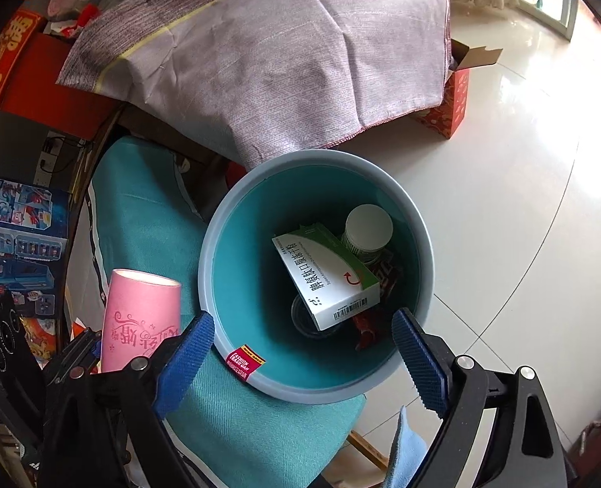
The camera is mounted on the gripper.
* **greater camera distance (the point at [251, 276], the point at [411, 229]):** the point at [251, 276]
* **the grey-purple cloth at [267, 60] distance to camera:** 21.0 centimetres
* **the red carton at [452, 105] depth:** 40.3 centimetres
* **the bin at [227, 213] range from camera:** 26.0 centimetres
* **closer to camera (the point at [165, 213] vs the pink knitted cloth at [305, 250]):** not in view
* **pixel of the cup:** [140, 317]
